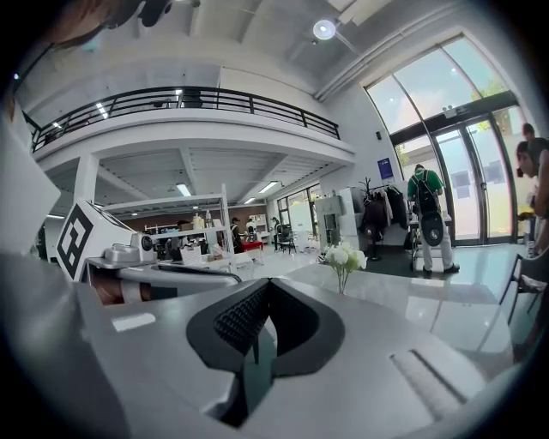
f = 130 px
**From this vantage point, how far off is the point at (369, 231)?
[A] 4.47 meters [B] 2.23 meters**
[B]

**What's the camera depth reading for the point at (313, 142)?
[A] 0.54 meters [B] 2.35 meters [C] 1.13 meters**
[B]

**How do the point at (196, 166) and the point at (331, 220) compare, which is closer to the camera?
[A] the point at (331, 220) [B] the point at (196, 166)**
[B]

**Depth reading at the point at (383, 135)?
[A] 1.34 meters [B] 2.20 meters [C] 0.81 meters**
[B]

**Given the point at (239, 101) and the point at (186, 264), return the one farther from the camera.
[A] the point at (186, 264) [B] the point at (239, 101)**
[B]

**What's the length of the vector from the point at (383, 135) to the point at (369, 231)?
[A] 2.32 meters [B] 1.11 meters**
[A]

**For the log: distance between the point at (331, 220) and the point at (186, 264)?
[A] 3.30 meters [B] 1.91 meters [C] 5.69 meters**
[A]

